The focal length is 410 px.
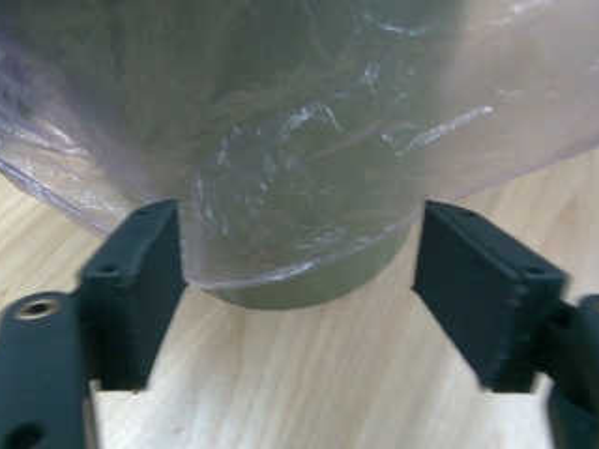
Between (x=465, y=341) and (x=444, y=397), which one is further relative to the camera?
(x=444, y=397)

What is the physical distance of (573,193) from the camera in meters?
0.255

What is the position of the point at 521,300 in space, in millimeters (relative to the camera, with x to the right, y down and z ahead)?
(38, 13, 72)

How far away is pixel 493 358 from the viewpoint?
7.9 centimetres

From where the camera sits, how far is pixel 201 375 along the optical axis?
0.206 metres

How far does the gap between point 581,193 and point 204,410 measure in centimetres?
24.7

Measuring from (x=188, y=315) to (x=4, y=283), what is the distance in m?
0.146

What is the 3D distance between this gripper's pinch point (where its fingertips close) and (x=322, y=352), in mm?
113

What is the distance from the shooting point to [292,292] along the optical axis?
21.4cm

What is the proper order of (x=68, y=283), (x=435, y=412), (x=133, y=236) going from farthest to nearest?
(x=68, y=283), (x=435, y=412), (x=133, y=236)

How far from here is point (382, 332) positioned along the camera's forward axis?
0.209m

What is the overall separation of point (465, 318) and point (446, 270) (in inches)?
0.45

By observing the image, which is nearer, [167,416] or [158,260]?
[158,260]

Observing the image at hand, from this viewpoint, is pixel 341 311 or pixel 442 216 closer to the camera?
pixel 442 216

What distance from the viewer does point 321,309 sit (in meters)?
0.221

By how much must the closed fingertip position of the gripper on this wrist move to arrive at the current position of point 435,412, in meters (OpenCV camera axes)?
(0.058, 0.081, 0.071)

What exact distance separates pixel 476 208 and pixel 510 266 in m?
0.195

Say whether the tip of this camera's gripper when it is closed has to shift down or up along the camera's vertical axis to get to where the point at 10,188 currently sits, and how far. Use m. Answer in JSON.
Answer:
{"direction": "up", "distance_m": 0.035}

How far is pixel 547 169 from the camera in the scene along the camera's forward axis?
270 millimetres

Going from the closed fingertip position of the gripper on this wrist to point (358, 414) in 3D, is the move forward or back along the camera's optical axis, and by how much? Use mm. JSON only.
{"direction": "forward", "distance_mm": 74}

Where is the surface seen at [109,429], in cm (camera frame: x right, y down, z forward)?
(-9.4, 10.2, 19.3)

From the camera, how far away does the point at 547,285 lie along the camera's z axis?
0.234ft

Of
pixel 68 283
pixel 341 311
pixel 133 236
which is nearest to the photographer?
pixel 133 236

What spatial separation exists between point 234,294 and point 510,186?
0.603ft

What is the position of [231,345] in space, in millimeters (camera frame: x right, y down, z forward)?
(-37, 64, 214)

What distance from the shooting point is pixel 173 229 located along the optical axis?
0.095m

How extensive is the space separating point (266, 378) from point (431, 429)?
0.077m
